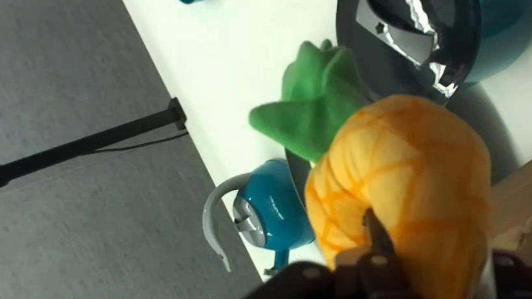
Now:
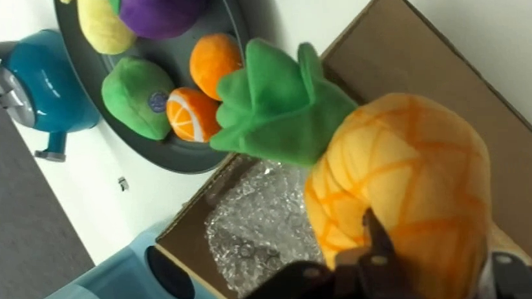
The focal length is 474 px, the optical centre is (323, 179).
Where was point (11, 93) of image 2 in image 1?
[247, 219]
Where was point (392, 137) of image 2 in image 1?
moved
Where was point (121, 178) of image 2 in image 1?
hidden
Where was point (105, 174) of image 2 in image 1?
hidden
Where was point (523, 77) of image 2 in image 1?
out of view
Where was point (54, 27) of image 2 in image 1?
[279, 157]
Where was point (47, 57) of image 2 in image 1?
[274, 184]
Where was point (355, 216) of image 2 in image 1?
moved
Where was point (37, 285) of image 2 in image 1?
out of view
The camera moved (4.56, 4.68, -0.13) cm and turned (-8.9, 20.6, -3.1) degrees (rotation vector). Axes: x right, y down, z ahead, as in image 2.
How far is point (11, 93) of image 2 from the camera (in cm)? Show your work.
Match in image 1: (247, 219)
Lens distortion: small
Corrected for the turn = (247, 219) rotated by (8.9, -20.6, 3.1) degrees = (52, 135)
Disparity in y = 135 - 93 = 42 px
Pixels from centre = 135 - 179 = -44 px
Depth = (focal length * move down - pixels from centre * move ahead) / disparity = (474 * 4.68 - (-44) * (-0.13)) / 42 = (2218.32 - 5.72) / 42 = 2212.6 / 42 = 52.7 cm
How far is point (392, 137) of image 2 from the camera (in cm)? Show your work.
Match in image 1: it moved, so can't triangulate
Estimated depth ≈ 14.8 cm
